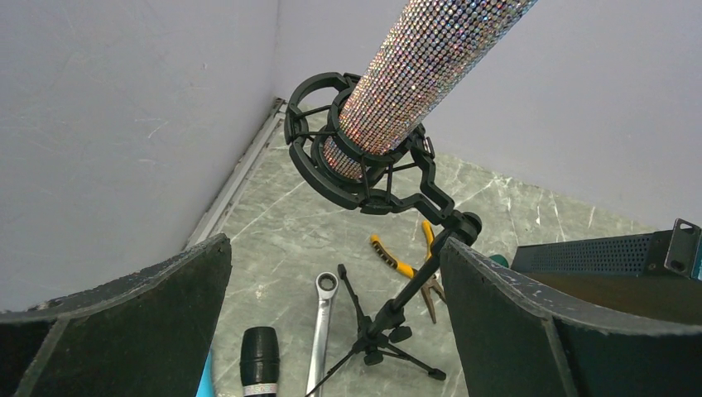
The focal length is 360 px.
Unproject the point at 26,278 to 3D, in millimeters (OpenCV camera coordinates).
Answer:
(-243, 58, 265)

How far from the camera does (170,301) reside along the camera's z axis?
98mm

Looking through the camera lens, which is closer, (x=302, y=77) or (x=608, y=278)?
(x=608, y=278)

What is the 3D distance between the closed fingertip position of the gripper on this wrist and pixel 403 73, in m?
0.078

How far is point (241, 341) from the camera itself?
435mm

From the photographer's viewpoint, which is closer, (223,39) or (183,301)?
(183,301)

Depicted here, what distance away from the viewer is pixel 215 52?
427mm

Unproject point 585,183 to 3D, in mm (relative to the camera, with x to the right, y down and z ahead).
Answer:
(450, -34, 677)

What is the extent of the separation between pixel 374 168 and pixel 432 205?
0.137ft

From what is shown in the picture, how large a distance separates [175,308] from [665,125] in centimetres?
72.5

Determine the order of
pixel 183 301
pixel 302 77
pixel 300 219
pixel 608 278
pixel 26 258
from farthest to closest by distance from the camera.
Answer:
pixel 302 77 → pixel 300 219 → pixel 608 278 → pixel 26 258 → pixel 183 301

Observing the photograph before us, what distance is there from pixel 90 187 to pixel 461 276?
312mm

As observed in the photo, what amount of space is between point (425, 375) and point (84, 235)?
41.0cm

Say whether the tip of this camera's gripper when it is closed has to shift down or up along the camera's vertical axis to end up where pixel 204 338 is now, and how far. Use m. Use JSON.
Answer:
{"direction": "down", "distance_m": 0.030}

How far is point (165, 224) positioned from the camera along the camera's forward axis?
44.2cm

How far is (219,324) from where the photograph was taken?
0.441 metres

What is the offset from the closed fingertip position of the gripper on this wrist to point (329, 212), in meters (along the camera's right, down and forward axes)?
(-0.027, 0.001, 0.423)

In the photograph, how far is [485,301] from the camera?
100mm

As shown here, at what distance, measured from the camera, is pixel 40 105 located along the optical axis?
23.0cm

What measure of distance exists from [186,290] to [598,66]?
2.059ft

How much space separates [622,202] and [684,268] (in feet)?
1.624

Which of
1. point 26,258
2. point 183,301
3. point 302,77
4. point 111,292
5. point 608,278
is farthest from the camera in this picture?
point 302,77

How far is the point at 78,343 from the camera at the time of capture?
6.5 centimetres

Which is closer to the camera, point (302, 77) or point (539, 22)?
point (539, 22)

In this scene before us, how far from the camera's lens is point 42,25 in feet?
0.701

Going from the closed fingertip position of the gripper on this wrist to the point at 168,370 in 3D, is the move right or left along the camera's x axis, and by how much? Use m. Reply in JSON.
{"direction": "left", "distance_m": 0.044}

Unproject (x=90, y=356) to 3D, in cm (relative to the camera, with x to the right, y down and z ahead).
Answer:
(-5.0, 3.0, 6.9)
